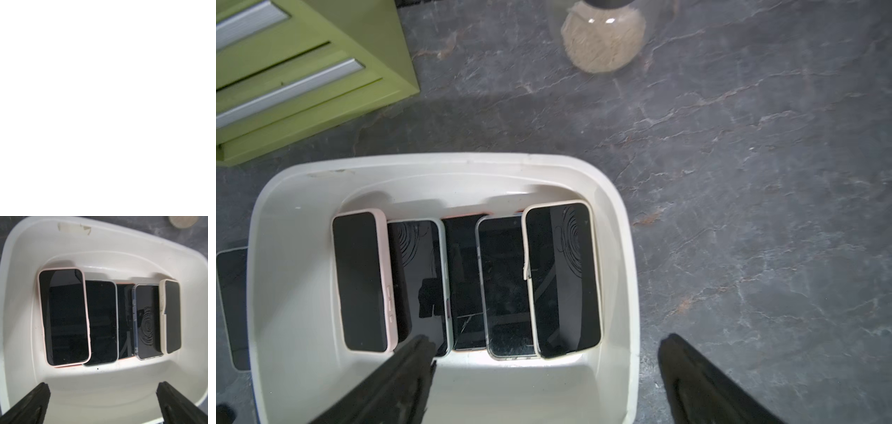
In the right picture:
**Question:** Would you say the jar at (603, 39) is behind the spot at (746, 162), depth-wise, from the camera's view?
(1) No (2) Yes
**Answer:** 1

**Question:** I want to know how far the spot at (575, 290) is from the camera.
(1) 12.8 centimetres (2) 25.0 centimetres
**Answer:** 2

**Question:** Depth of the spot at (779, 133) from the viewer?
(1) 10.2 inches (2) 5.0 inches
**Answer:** 1

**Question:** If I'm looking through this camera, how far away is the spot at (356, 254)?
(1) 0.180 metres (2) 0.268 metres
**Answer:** 2

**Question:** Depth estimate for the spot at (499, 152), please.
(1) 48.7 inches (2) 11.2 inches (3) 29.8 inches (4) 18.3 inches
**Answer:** 2

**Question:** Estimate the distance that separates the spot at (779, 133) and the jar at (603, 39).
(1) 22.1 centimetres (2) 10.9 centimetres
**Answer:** 1

